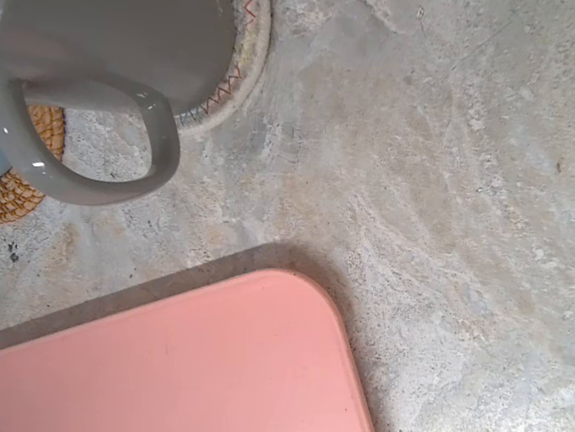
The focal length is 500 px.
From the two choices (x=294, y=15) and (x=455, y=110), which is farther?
(x=294, y=15)

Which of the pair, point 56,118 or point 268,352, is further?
point 56,118

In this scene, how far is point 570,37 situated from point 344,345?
161 mm

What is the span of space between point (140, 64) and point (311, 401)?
0.166m

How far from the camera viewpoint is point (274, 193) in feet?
0.835

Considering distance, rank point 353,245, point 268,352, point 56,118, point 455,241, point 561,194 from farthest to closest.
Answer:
point 56,118, point 268,352, point 353,245, point 455,241, point 561,194

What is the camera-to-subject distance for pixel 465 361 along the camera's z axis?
0.221 meters

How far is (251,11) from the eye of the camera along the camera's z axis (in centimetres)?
24.3

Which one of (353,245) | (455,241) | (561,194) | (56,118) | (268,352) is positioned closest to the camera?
(561,194)

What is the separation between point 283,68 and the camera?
0.808 feet

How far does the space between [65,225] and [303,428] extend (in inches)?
6.92

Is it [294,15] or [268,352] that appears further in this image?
[268,352]

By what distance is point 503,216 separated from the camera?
20.7 cm

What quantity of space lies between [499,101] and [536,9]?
0.125ft

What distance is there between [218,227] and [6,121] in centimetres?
11.6

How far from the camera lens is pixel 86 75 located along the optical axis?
0.639 ft

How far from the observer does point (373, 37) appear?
8.87 inches

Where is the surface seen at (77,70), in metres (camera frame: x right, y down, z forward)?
(-0.071, -0.048, 0.188)

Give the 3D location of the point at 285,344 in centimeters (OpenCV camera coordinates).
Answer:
(0.1, 6.1, 25.7)

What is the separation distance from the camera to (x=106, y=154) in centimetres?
29.8

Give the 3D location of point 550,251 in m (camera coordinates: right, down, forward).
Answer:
(0.114, 0.015, 0.200)

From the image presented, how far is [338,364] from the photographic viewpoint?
0.245 m

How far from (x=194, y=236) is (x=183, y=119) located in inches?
2.25
